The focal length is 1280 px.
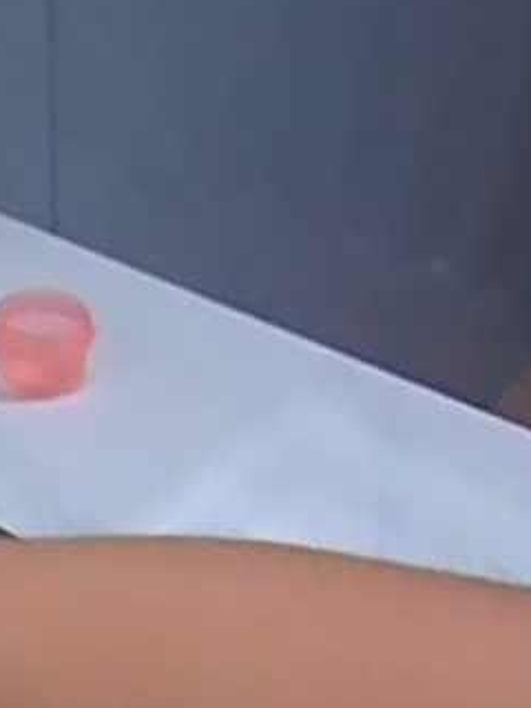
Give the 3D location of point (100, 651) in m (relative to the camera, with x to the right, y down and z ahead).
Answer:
(-0.039, 0.070, 0.295)

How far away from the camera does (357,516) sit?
0.51 metres

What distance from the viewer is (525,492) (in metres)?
0.52

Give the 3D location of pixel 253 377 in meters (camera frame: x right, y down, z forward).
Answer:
(-0.005, 0.010, 0.538)

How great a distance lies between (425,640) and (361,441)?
23.5 centimetres

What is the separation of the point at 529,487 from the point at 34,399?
0.666 ft

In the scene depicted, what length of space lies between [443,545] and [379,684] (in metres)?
0.23

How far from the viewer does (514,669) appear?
290 mm

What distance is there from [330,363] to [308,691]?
27.4cm

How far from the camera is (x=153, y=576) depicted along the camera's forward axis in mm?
306

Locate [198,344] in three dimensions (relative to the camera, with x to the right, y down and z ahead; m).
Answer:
(-0.029, -0.004, 0.547)

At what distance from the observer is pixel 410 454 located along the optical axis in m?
0.53

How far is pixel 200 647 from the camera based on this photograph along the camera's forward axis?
0.949ft

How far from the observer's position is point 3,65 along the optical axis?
33.25 inches

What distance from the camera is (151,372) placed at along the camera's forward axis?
1.743 feet

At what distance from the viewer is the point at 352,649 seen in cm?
28.9
